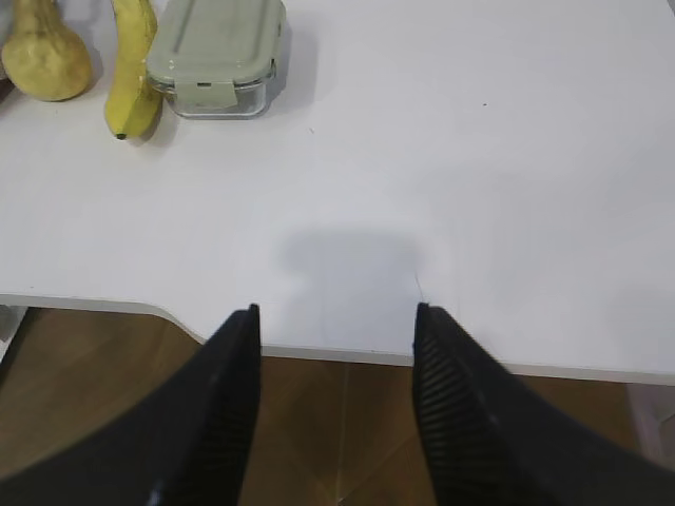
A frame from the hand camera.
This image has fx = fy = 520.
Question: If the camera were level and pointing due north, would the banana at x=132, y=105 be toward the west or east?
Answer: West.

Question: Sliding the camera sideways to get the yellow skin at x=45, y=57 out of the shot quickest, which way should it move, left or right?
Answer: Right.

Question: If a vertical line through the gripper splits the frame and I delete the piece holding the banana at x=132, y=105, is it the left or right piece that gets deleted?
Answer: Left.

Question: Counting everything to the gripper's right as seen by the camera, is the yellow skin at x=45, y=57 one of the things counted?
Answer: No.

